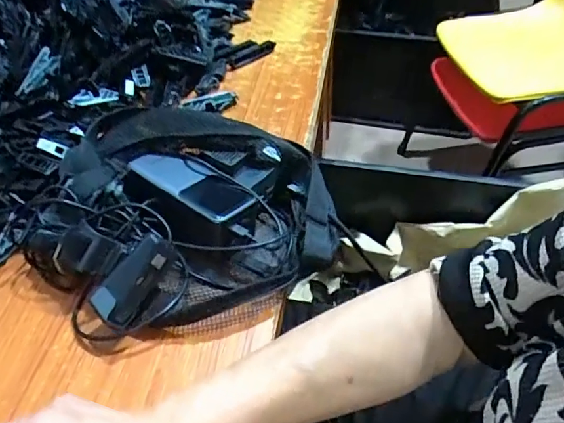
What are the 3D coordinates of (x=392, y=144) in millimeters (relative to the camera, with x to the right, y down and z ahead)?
(351, -214, 1550)

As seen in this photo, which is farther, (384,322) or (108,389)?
(108,389)

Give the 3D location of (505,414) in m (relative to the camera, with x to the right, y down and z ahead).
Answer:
(0.121, 0.109, 0.263)

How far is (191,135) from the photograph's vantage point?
48.3 cm

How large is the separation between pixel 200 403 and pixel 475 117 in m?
0.99

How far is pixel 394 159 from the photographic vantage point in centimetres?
155.8

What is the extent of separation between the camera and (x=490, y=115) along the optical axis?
3.538 ft

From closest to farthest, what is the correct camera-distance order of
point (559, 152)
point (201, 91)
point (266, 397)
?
point (266, 397) → point (201, 91) → point (559, 152)

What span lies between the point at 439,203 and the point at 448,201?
20 millimetres

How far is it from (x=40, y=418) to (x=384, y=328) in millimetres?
225

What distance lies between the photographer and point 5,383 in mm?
382

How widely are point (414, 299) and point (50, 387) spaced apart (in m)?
0.28

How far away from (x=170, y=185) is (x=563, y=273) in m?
0.32

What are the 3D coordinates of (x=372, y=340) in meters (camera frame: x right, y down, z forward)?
(0.061, 0.087, 0.329)

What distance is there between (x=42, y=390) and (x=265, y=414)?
0.614 feet

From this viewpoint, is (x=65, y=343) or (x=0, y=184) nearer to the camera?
(x=65, y=343)

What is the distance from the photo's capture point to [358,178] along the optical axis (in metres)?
1.04

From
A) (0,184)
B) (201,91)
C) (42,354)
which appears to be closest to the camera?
(42,354)

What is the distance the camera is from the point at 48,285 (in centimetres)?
44.1

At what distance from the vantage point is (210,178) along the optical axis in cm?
45.7

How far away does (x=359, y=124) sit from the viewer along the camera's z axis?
1.58 meters

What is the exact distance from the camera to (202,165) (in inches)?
18.29

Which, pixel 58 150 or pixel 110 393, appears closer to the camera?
pixel 110 393
